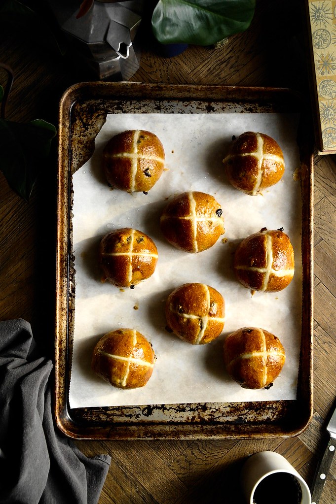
The rusty metal baking tray is approximately 33 cm in width.
Looking through the camera, the rusty metal baking tray is about 80 cm away.
The width across the parchment paper works out to 30 cm.
The camera is separated from the parchment paper by 81 cm.
A string stretched from the rusty metal baking tray at (173,417) to the parchment paper at (182,266) would measure 20 cm.
